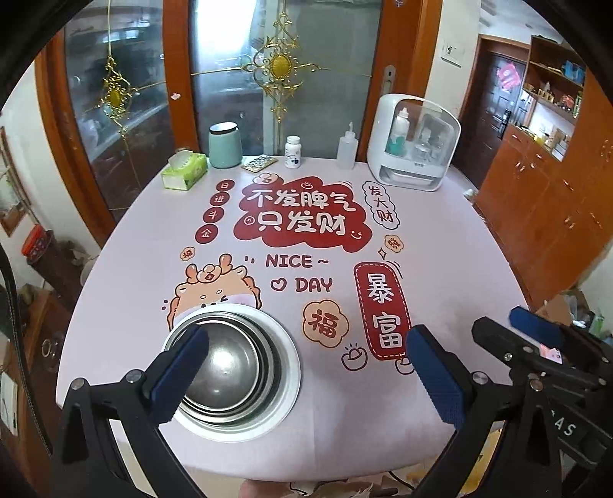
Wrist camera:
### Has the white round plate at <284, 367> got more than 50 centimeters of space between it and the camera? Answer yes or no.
no

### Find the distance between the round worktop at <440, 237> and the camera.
The camera is separated from the round worktop at <440, 237> by 57 centimeters.

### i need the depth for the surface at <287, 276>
The surface at <287, 276> appears at a camera distance of 46 centimeters.

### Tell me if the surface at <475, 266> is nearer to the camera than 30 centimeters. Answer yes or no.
no

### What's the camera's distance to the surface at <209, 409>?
The z-distance from the camera to the surface at <209, 409> is 22 centimeters.

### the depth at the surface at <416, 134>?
The image puts the surface at <416, 134> at a depth of 60 centimeters.

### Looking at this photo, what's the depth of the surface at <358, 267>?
Seen from the camera, the surface at <358, 267> lies at a depth of 48 centimeters.

